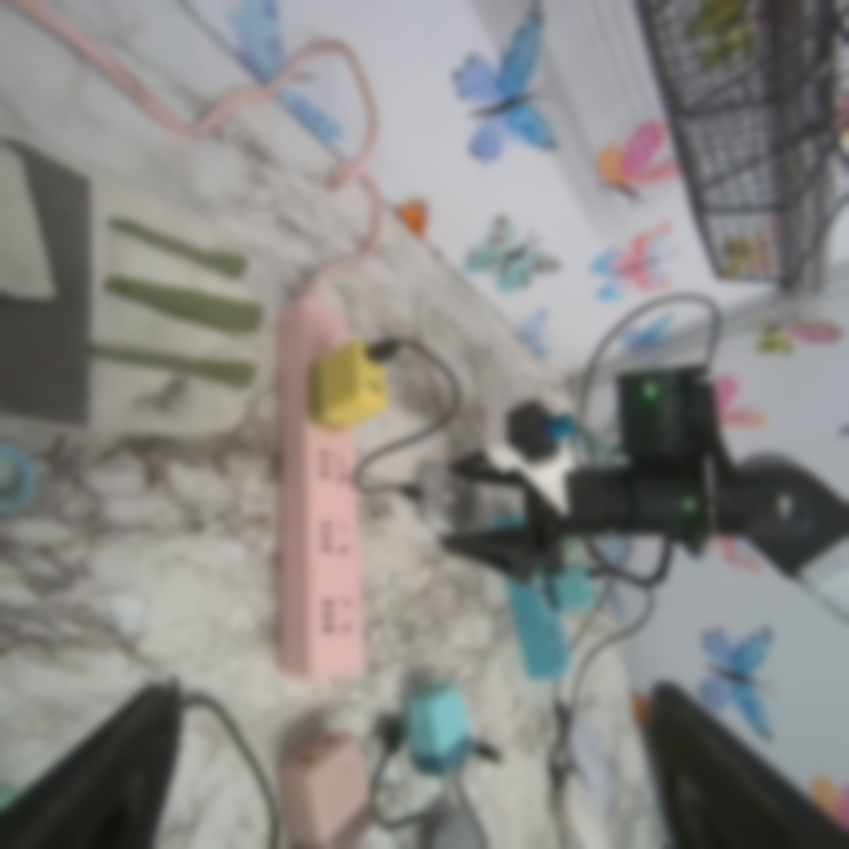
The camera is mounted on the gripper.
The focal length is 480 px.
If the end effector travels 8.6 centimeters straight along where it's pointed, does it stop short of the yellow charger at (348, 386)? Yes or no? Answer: Yes.
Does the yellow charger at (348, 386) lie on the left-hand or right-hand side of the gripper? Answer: Left.
